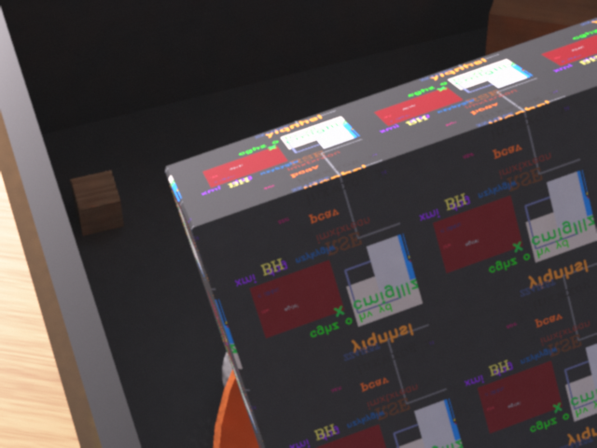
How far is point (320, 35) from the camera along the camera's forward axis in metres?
0.787

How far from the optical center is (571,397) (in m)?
0.437

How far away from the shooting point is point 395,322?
41.6cm

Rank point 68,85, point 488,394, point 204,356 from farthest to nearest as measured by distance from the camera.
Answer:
point 68,85 > point 204,356 > point 488,394

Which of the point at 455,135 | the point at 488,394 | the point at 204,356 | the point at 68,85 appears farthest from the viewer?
the point at 68,85

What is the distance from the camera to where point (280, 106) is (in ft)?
2.583

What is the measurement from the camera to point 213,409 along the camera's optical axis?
669 mm

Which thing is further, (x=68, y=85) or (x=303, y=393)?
(x=68, y=85)

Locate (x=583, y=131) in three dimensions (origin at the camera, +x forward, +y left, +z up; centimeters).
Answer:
(41.0, -8.0, 2.6)

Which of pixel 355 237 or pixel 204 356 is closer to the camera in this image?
pixel 355 237

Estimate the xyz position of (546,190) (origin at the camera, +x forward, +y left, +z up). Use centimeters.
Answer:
(41.3, -7.0, 0.9)

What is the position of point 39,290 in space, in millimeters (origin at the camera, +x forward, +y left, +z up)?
(649, 115, -30)

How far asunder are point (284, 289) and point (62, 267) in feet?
0.425

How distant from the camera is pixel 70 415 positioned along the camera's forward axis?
2.195ft

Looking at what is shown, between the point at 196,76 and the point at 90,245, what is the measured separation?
0.374ft

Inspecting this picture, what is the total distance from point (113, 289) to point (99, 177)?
0.191 feet

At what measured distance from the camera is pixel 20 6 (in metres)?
0.703

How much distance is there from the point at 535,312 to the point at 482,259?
24mm

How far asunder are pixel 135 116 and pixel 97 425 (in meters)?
0.336

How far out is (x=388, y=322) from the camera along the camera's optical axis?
1.365 feet

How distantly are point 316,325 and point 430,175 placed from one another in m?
0.053

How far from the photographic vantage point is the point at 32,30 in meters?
0.717

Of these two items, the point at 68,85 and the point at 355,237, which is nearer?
the point at 355,237
